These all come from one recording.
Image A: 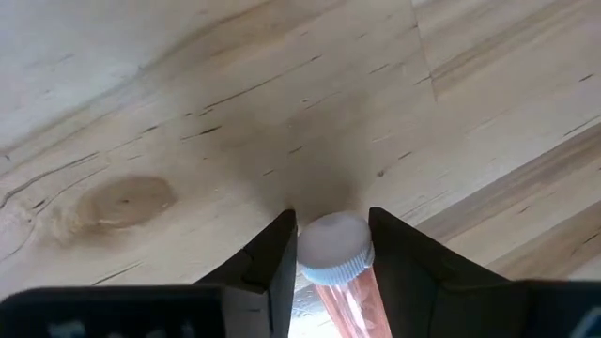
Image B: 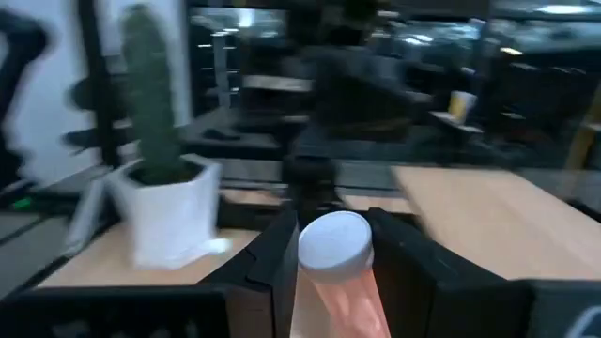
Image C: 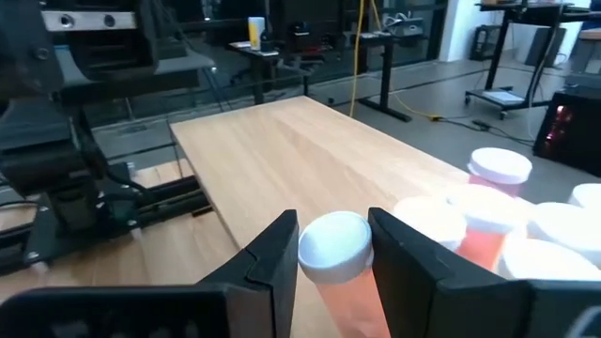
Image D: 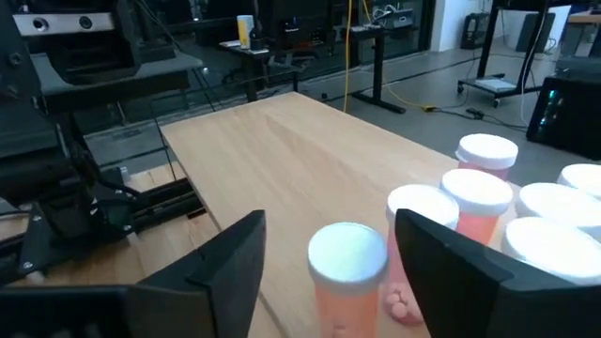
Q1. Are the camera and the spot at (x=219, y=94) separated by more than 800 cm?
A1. No.

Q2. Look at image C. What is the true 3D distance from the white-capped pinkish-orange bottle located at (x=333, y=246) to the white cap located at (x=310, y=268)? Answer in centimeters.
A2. 1.0 cm.

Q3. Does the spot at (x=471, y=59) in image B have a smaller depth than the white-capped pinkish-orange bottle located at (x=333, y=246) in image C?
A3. No.

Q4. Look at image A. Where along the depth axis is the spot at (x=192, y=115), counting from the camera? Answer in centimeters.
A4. 8.9 cm.

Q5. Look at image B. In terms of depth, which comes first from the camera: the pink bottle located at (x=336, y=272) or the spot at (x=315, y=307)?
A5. The pink bottle located at (x=336, y=272).

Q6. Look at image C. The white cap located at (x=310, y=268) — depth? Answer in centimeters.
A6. 9.2 cm.

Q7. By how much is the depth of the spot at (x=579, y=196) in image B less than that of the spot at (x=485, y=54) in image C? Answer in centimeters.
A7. 194.6 cm.

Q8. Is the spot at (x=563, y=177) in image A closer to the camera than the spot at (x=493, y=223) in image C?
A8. No.

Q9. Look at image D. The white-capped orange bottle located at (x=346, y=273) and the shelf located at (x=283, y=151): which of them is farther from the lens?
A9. The shelf.

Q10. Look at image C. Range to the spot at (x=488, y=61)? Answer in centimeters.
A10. 470.1 cm.

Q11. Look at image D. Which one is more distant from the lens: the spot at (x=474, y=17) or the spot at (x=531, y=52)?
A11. The spot at (x=474, y=17).

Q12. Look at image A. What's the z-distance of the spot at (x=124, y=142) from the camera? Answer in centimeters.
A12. 8.6 cm.

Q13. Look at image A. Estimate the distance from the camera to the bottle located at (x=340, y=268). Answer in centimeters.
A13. 9.2 cm.

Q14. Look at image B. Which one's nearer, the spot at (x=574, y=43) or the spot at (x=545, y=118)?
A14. The spot at (x=545, y=118).

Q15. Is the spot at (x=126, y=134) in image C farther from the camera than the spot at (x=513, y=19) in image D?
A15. No.

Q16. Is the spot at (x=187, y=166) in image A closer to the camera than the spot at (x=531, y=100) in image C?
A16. Yes.

